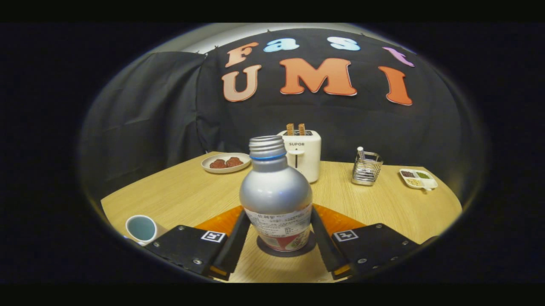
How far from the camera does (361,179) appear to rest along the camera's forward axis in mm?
366

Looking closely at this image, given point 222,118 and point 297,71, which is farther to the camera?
point 222,118

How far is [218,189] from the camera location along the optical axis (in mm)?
386

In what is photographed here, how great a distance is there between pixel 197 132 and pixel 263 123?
19.37 inches

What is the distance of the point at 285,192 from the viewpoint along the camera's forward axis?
0.318 feet

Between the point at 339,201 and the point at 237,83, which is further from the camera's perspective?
the point at 237,83

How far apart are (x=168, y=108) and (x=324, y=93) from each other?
37.83 inches

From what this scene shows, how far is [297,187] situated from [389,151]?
765 mm

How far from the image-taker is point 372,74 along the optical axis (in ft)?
1.506

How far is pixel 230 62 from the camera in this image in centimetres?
70.3

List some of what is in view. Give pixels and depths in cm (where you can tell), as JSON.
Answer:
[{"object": "silver bottle", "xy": [276, 193], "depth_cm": 9.6}, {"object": "wire holder", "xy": [365, 170]}, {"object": "white toaster", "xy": [303, 155], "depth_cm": 40.4}, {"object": "plate", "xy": [225, 163], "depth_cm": 56.9}, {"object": "dark round coaster", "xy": [288, 254], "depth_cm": 17.1}, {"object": "small divided dish", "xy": [418, 178]}]

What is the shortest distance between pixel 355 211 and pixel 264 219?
0.274 m

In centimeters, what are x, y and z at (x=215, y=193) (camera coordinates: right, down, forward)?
(-17.7, 11.6, 36.4)

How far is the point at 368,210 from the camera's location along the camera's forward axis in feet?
0.858

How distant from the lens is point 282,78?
25.66 inches

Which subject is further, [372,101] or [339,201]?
[372,101]

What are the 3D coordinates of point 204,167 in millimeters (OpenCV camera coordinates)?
(-277, 38, 488)

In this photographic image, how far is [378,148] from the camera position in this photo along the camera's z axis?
1.949 ft
